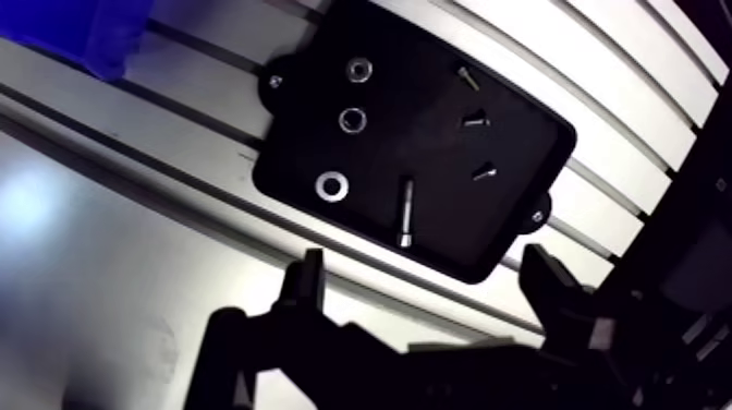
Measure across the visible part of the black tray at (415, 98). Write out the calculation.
Actual size ≈ 14.9 cm
Opposite edges: (354, 231), (451, 48)
Apparent size = √((451 - 354)² + (231 - 48)²) = 207 px
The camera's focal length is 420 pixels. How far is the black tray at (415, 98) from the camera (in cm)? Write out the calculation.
Depth = focal length × actual size / apparent size = 420 × 14.9 / 207 = 30.2 cm
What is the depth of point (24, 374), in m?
0.400
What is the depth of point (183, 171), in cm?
31.0
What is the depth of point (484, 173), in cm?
29.3
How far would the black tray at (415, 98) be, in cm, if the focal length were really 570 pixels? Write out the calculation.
Depth = focal length × actual size / apparent size = 570 × 14.9 / 207 = 41.0 cm
